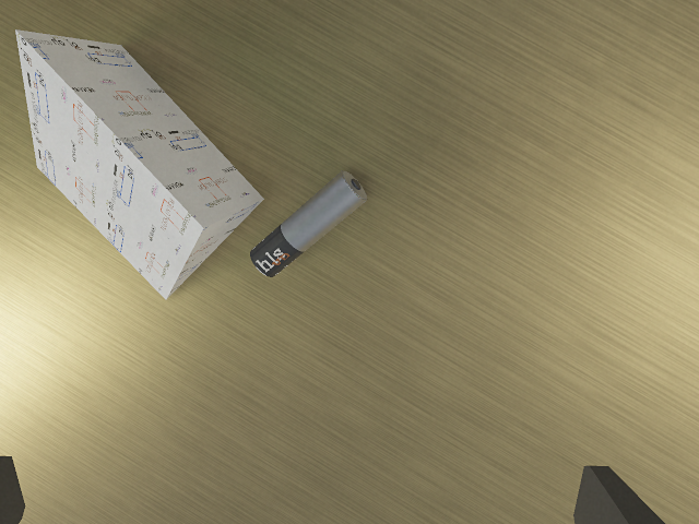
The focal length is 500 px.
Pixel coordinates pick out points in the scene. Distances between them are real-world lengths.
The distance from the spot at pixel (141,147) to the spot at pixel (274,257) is 7.8 cm.
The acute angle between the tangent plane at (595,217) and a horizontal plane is 0 deg.
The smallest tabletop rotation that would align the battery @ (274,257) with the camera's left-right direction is 41 deg.
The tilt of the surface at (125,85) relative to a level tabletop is 90 deg.
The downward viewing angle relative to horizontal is 68 deg.
